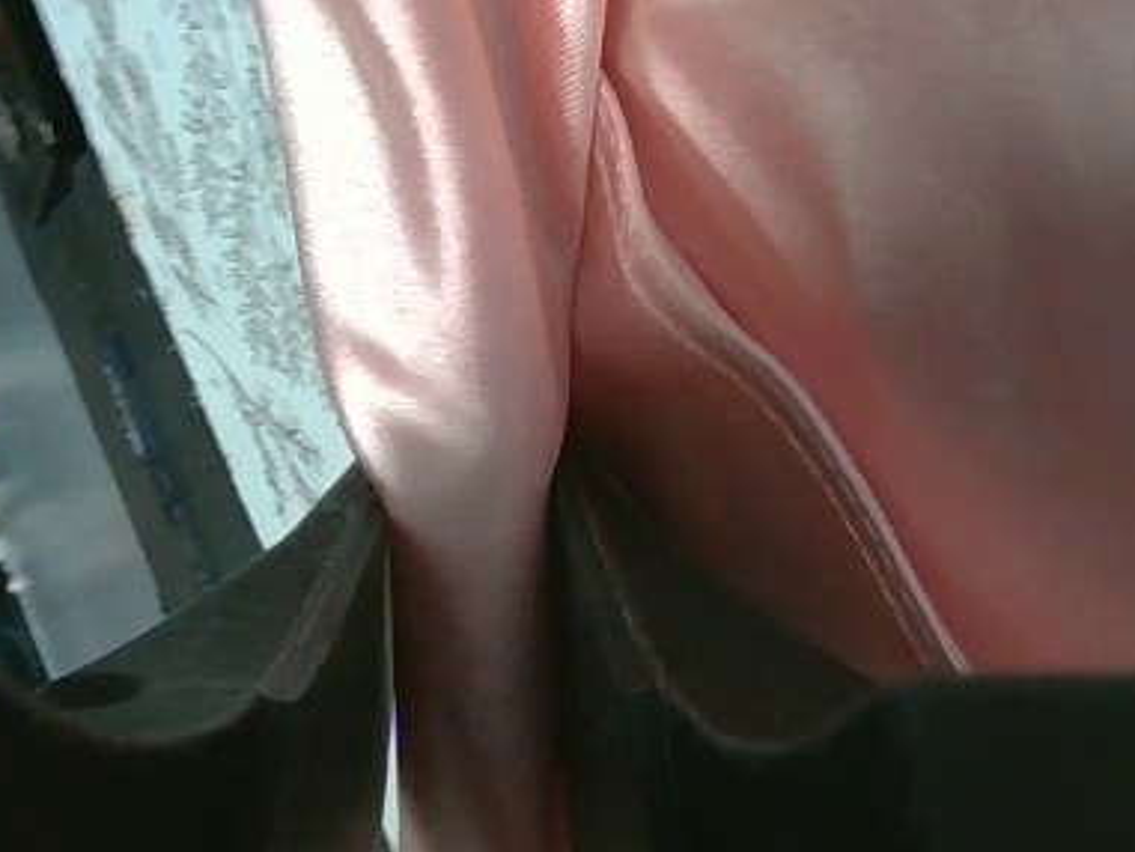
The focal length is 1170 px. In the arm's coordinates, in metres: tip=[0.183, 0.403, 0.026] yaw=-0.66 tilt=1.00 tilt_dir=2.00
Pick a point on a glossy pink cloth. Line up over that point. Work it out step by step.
Glossy pink cloth: at (862, 61)
Where the gripper would land: (553, 440)
Error right in the picture ≈ 0.042 m
Error up in the picture ≈ 0.060 m
Picture right, in the arm's axes = (cos(yaw), sin(yaw)) = (cos(-0.66), sin(-0.66)) = (0.790, -0.613)
Picture up, in the arm's axes = (-sin(yaw), cos(yaw)) = (0.613, 0.790)
Move = error right × picture right + error up × picture up = 0.042 × (0.790, -0.613) + 0.060 × (0.613, 0.790) = (0.070, 0.022) m
Goal = tip + move = (0.183, 0.403) + (0.070, 0.022) = (0.253, 0.425) m
Length of the move = √(0.070² + 0.022²) = 0.073 m
Lined up before moving (within 0.02 m)? 0.073 ≥ 0.02, so no
